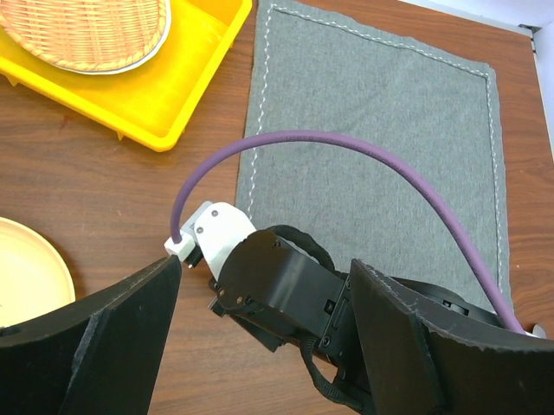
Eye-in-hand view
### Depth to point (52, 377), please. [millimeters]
Approx. 65 mm.

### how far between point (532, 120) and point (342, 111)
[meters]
Approx. 0.452 m.

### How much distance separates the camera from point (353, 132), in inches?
Approx. 20.7 in.

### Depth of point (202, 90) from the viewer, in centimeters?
Approx. 39.7 cm.

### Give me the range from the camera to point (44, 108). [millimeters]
Approx. 391 mm.

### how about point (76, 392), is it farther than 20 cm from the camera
No.

